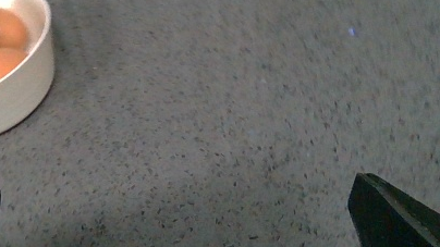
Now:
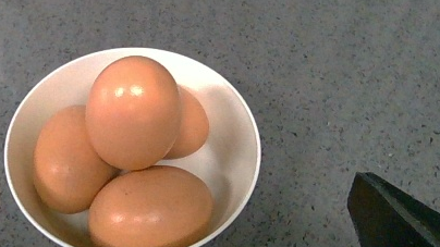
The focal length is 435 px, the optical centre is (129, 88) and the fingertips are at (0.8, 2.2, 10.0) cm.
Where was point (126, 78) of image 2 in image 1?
out of view
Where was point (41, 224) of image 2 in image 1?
out of view
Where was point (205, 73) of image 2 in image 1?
out of view
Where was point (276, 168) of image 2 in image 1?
[90, 39]
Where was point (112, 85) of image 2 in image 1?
out of view
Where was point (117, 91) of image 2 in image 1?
out of view
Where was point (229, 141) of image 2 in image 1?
[39, 27]
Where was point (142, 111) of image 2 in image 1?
out of view
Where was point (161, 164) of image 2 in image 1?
out of view
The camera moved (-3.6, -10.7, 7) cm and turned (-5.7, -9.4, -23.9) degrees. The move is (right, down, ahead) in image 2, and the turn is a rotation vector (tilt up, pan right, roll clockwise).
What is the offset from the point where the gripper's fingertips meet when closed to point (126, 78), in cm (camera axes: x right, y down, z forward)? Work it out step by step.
Match in image 1: out of view, so can't triangulate
Estimated depth ≈ 17.2 cm
Right of the camera = (x - centre x) * depth / focal length = (126 - 129) * 17.2 / 435 = -0.1 cm
Down from the camera = (y - centre y) * depth / focal length = (78 - 88) * 17.2 / 435 = -0.4 cm
From the fingertips = (right, down, depth) - fingertips = (-0.1, -0.4, 17.2) - (0.8, 2.2, 10.0) = (-0.9, -2.6, 7.2) cm
Between the fingers? no
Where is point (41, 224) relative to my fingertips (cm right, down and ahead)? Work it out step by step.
Match in image 1: out of view, so can't triangulate
Estimated depth ≈ 17.5 cm
Right of the camera = (x - centre x) * depth / focal length = (41 - 129) * 17.5 / 435 = -3.5 cm
Down from the camera = (y - centre y) * depth / focal length = (224 - 88) * 17.5 / 435 = 5.5 cm
From the fingertips = (right, down, depth) - fingertips = (-3.5, 5.5, 17.5) - (0.8, 2.2, 10.0) = (-4.3, 3.3, 7.5) cm
Between the fingers? no
